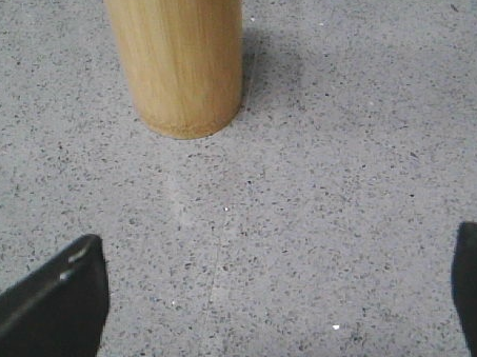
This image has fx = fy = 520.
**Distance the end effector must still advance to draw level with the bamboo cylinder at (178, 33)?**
About 18.1 centimetres along the axis.

